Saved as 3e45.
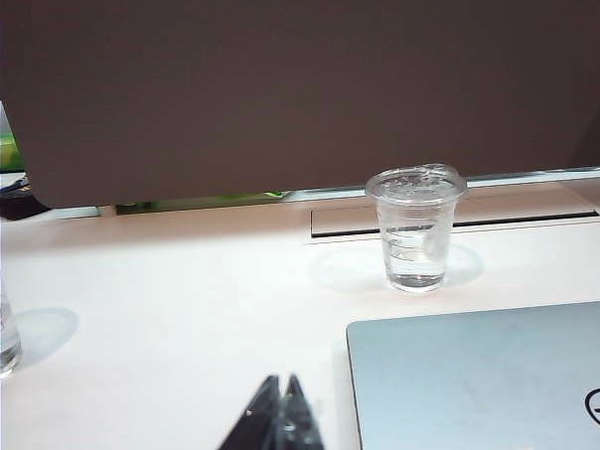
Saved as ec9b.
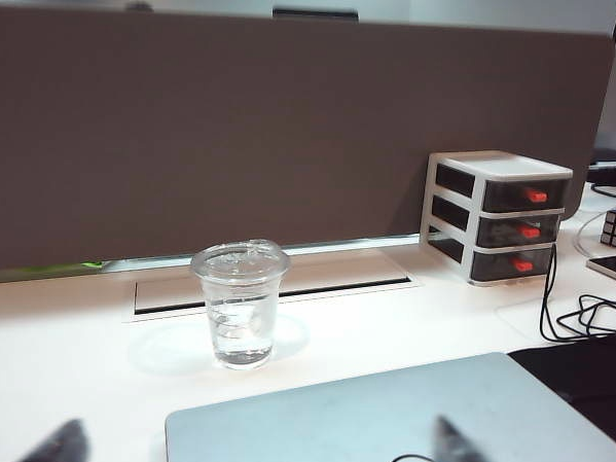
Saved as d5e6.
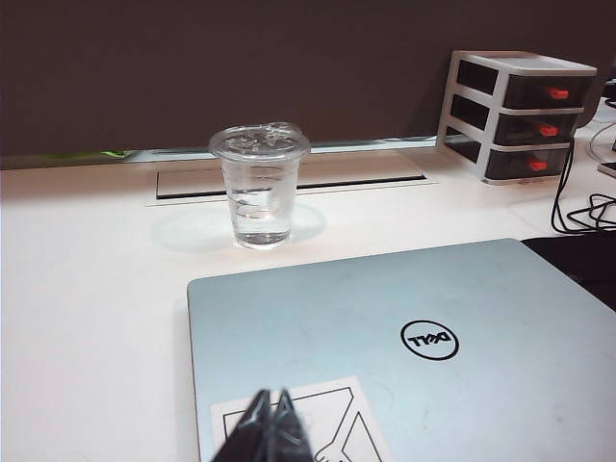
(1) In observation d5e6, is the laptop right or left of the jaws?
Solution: Right
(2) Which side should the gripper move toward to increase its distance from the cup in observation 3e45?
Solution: Left
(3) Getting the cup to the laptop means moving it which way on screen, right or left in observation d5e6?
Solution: Right
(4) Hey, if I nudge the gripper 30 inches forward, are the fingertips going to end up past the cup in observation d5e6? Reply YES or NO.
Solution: YES
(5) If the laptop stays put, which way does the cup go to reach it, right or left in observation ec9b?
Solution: Right
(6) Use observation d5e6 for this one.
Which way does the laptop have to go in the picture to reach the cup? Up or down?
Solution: Up
